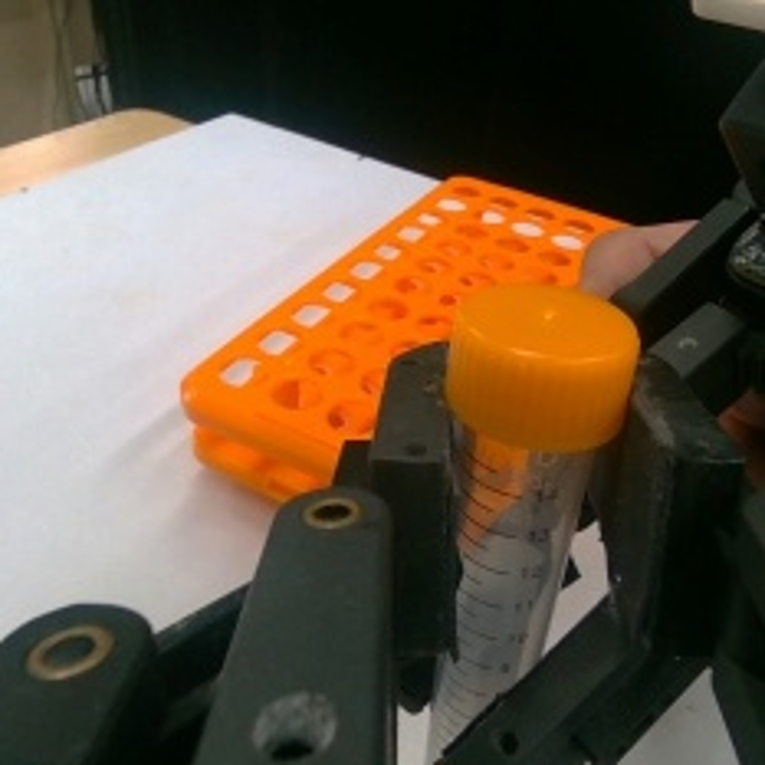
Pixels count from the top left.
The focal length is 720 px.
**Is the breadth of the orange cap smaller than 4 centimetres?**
Yes

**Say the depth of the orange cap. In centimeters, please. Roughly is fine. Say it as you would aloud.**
Eight centimetres

